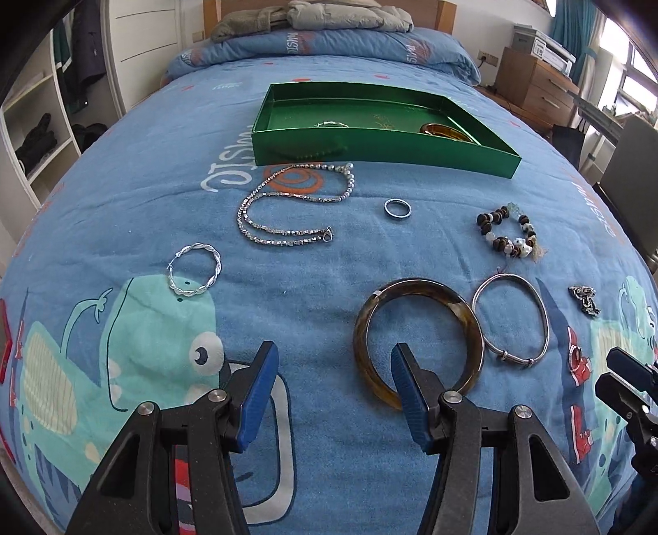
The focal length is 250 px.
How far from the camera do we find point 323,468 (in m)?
0.10

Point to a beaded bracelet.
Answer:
[510, 235]

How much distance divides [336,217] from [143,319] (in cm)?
15.2

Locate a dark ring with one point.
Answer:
(397, 208)

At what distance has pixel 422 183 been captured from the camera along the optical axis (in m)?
0.21

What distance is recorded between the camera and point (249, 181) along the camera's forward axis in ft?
0.64

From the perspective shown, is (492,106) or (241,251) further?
(492,106)

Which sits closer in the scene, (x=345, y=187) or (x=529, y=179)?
(x=345, y=187)

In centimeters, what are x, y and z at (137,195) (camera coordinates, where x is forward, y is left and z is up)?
(19.2, 20.4, 8.8)

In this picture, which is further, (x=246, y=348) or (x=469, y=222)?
(x=469, y=222)

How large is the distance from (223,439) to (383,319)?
10.3 cm

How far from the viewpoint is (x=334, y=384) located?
12.2cm

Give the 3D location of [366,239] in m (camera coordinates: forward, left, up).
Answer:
(0.168, -0.021, 0.027)

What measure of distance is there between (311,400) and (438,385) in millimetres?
64

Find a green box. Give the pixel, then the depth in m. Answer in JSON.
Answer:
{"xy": [383, 144], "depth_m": 0.207}

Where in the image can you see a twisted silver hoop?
(195, 270)

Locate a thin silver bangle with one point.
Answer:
(512, 319)

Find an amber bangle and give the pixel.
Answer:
(446,133)

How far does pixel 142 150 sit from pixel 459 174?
0.43 metres

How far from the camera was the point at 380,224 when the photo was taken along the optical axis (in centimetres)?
17.6

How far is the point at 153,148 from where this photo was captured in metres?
0.25

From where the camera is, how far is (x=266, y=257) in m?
0.16

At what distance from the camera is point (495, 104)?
601 mm
